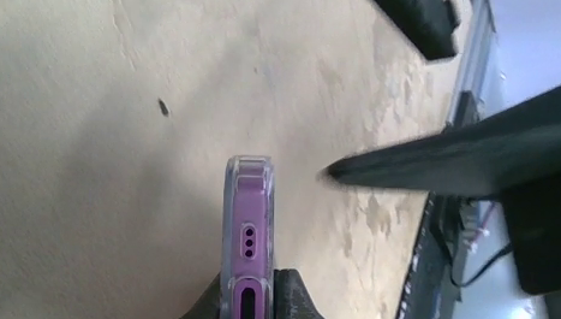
**Question:** Is there a purple-cased phone in this image?
**Answer:** Yes.

